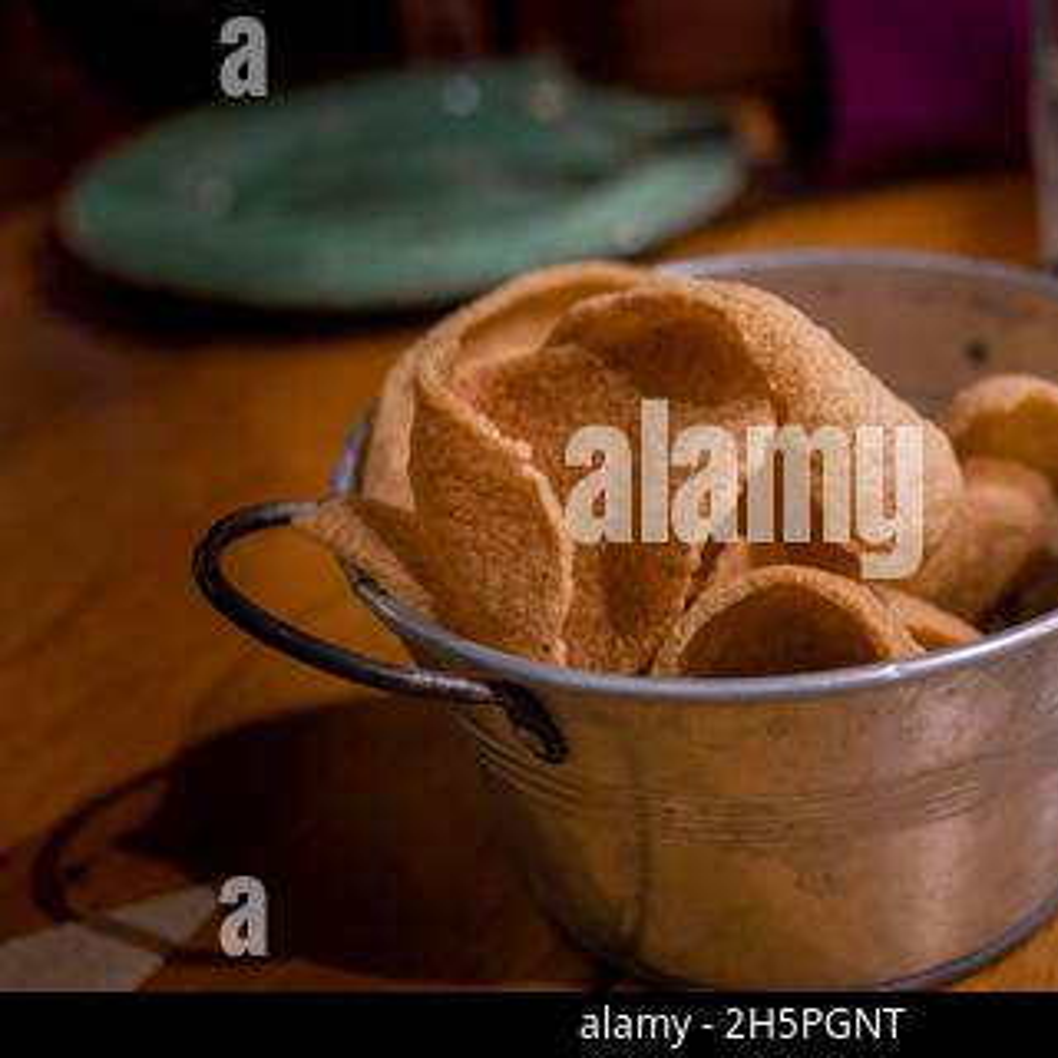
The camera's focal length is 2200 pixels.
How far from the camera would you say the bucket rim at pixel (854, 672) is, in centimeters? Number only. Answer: 35.7
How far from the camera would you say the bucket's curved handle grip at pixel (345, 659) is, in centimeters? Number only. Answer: 37.7
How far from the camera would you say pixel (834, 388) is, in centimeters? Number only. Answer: 39.3
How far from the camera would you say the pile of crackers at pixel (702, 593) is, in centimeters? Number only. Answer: 39.9
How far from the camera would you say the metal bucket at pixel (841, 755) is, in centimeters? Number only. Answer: 37.5
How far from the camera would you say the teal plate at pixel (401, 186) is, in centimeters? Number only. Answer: 81.8
